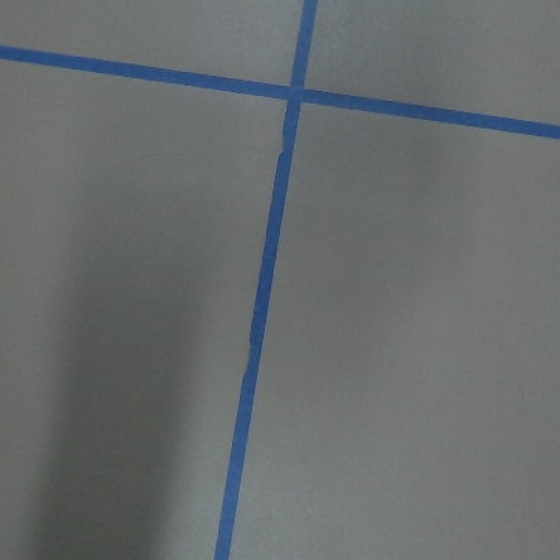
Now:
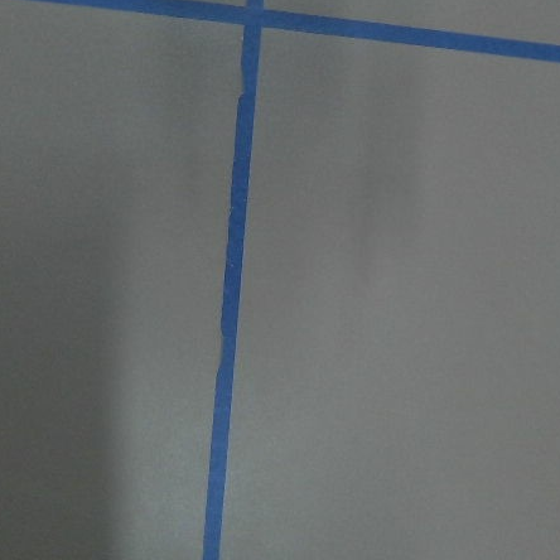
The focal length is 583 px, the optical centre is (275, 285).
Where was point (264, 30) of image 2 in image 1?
[303, 105]
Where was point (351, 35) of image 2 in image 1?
[373, 111]
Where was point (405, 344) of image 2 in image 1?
[407, 367]
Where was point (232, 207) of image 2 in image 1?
[267, 240]
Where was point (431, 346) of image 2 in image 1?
[430, 371]
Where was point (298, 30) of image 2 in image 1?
[330, 105]
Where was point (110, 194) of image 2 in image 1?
[171, 224]
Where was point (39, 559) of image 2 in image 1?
[81, 521]
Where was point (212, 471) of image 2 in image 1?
[232, 461]
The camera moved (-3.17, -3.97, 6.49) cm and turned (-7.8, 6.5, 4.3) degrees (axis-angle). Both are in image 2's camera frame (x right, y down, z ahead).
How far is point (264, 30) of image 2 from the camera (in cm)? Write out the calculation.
In image 1: (303, 105)
Lens distortion: small
Corrected for the turn = (303, 105) rotated by (7.8, -6.5, -4.3) degrees = (219, 14)
Parallax in x = 219 - 264 = -45 px
Pixels from centre = 219 - 275 = -56 px
Depth = (focal length · move right - pixels from centre · move ahead) / parallax = (583 · (-3.17) - (-56) · 6.49) / (-45) = (-1848.11 - (-363.44)) / (-45) = -1484.67 / (-45) = 33.0 cm
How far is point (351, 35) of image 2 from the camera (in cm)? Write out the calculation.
In image 1: (373, 111)
Lens distortion: small
Corrected for the turn = (373, 111) rotated by (7.8, -6.5, -4.3) degrees = (292, 18)
Parallax in x = 292 - 351 = -59 px
Pixels from centre = 292 - 275 = 17 px
Depth = (focal length · move right - pixels from centre · move ahead) / parallax = (583 · (-3.17) - 17 · 6.49) / (-59) = (-1848.11 - 110.33) / (-59) = -1958.44 / (-59) = 33.2 cm
